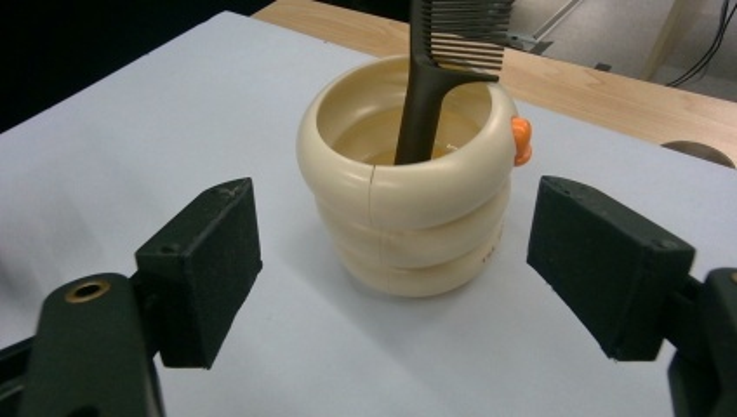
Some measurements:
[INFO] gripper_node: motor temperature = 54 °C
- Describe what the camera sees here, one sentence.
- Two dark gripper fingers sit on either side of a cream ringed cup with a dark comb standing in it, on a pale tabletop.
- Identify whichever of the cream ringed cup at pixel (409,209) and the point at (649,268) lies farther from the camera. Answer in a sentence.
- The cream ringed cup at pixel (409,209) is the farther one.
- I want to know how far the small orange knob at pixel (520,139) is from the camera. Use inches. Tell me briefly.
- 6.2 inches or so.
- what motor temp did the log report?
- The log reported a motor temperature of 54 °C.
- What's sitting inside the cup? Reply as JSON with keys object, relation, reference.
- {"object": "comb", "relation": "in", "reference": "cup"}
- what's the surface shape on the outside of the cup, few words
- Stacked, rounded horizontal rings
